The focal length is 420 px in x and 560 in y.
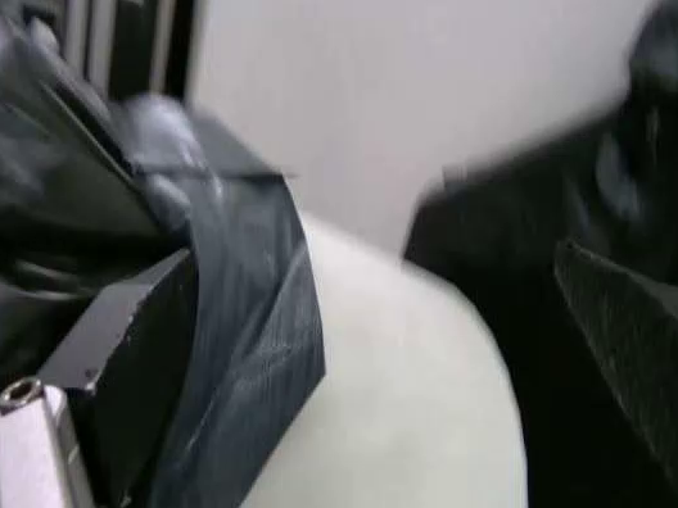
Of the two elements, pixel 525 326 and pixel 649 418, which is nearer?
pixel 649 418

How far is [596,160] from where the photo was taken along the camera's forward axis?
304 mm

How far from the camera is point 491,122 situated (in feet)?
1.313

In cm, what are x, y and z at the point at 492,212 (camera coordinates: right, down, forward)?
(13.2, -2.7, 35.8)

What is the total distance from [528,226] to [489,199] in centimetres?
3.7

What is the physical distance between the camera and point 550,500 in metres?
0.334

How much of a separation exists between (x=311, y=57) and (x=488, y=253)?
0.358 m

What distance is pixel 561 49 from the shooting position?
0.352m

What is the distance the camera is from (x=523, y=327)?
1.132 feet

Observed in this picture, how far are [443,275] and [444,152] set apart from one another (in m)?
0.108

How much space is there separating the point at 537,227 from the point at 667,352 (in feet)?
0.888

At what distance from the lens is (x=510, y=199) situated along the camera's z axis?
34.7 cm

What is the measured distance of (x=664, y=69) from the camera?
26.7cm

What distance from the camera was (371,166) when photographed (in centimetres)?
51.5

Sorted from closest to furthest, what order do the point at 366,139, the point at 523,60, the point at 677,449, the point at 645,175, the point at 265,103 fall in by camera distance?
1. the point at 677,449
2. the point at 645,175
3. the point at 523,60
4. the point at 366,139
5. the point at 265,103

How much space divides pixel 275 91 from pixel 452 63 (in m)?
0.323

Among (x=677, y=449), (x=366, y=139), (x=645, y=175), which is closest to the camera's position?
(x=677, y=449)

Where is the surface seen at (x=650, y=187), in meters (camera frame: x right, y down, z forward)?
(0.212, -0.034, 0.281)

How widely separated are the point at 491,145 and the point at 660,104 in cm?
14.2

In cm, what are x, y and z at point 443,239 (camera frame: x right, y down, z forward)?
(9.7, -1.0, 38.7)

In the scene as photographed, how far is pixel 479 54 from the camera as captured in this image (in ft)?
1.338

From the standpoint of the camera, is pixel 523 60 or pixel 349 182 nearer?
pixel 523 60

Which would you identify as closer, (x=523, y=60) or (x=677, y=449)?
(x=677, y=449)
